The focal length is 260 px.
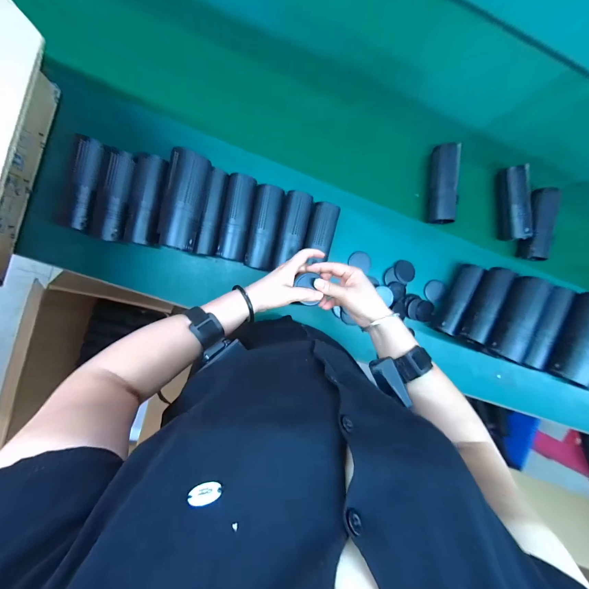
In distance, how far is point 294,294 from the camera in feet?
1.295

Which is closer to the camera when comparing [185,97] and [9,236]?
[9,236]

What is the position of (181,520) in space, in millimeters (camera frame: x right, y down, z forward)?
(-57, 113, 132)

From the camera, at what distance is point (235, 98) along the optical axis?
0.609 metres

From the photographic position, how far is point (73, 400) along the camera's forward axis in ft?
0.786

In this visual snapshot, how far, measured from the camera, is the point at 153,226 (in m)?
0.495

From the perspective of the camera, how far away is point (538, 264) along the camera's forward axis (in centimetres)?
93.9

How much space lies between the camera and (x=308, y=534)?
0.459 feet

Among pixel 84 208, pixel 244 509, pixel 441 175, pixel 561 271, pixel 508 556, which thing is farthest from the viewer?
pixel 561 271

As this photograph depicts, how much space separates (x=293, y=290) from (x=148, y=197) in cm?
33.4

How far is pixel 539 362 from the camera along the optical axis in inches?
19.53

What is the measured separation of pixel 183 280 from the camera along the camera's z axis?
564mm

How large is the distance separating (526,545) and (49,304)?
1169 mm

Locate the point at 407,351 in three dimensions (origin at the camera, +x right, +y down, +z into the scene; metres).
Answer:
(0.160, 0.081, 0.374)

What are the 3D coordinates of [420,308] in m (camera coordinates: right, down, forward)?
(0.288, 0.032, 0.606)

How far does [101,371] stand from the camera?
273 millimetres

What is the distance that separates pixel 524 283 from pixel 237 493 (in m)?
0.611

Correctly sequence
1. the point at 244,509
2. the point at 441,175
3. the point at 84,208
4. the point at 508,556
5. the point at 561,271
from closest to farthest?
the point at 244,509, the point at 508,556, the point at 84,208, the point at 441,175, the point at 561,271

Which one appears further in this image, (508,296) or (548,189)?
(548,189)

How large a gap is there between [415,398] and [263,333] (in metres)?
0.235

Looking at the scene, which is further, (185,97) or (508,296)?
(185,97)

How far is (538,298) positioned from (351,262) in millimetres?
348

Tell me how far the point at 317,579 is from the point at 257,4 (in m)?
0.838
